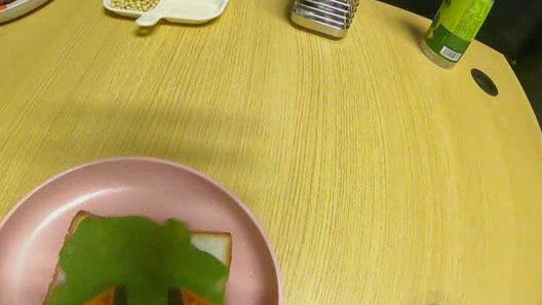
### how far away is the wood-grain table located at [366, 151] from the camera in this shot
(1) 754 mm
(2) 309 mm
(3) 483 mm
(2) 309 mm

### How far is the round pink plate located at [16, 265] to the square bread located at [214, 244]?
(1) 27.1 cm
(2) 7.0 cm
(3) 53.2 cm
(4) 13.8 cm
(4) 13.8 cm

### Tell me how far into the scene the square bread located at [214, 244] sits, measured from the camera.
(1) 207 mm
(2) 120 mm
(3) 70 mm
(1) 207 mm

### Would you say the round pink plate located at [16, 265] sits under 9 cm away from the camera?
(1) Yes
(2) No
(2) No

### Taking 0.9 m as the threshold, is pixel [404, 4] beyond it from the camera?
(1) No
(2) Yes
(1) No

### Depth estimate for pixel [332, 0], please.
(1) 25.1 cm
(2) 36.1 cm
(2) 36.1 cm

